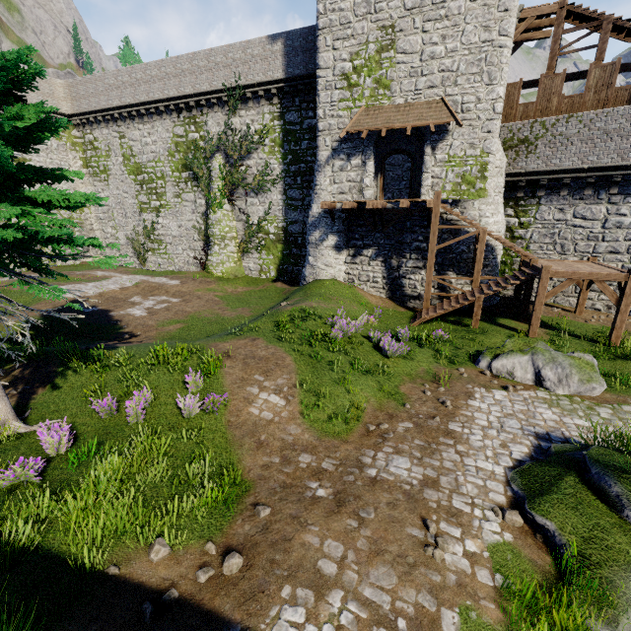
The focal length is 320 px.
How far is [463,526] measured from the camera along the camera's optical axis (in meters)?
5.84

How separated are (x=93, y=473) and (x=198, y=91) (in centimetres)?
2665

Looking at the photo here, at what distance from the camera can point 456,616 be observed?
443 cm

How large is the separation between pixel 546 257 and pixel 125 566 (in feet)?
73.0

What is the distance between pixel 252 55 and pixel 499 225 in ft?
64.1

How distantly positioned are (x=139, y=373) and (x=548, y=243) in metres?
21.3

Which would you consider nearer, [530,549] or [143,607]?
[143,607]

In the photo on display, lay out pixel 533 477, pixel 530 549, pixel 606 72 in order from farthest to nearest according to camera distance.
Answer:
pixel 606 72 > pixel 533 477 > pixel 530 549

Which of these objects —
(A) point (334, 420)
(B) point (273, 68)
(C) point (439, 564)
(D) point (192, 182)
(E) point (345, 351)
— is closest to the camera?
(C) point (439, 564)

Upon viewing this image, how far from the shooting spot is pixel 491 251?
686 inches

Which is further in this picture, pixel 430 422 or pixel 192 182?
pixel 192 182

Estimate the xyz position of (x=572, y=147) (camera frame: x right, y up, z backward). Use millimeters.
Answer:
(13127, 8592, -16125)

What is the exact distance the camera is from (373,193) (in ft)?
63.5

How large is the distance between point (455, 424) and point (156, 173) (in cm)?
2989

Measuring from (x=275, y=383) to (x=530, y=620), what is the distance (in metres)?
7.15

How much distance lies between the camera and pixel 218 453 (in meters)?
7.43

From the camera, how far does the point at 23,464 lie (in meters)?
6.32

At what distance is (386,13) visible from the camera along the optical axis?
16.1 meters

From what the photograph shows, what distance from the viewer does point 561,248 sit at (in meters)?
17.8

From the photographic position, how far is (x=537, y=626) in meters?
4.18

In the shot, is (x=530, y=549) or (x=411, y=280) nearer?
(x=530, y=549)

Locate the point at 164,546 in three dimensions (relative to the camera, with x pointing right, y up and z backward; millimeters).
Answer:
(-2294, -3504, -4781)

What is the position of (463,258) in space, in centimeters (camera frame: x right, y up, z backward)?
(833, 318, -1770)
